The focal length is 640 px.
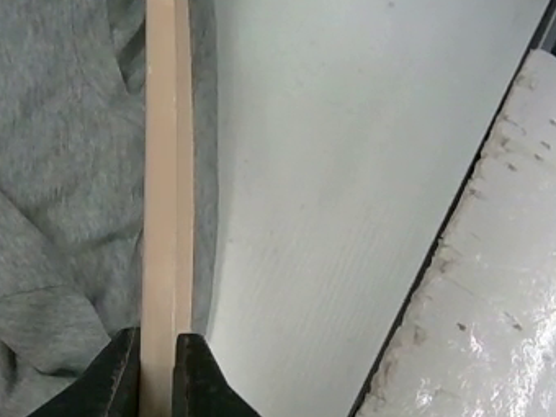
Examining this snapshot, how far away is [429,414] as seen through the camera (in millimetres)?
370

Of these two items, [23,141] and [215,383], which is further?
[23,141]

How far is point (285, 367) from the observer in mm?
354

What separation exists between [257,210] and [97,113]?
0.109 metres

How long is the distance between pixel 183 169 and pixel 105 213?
0.570 ft

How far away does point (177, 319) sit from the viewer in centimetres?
12.0

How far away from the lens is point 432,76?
435mm

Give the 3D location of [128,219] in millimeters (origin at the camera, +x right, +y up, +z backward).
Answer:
(-73, -5, -306)

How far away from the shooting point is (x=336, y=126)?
1.328 feet

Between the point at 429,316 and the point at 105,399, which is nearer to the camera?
the point at 105,399

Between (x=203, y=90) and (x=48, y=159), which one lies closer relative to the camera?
(x=48, y=159)

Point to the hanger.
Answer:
(162, 116)

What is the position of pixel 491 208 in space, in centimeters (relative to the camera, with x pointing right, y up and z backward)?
(13.0, -0.1, -41.9)

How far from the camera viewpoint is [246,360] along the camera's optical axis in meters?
0.349

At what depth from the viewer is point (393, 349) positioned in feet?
1.231

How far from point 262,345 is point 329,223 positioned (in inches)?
3.29

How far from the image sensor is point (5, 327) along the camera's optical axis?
0.258 metres

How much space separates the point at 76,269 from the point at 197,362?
0.181 metres
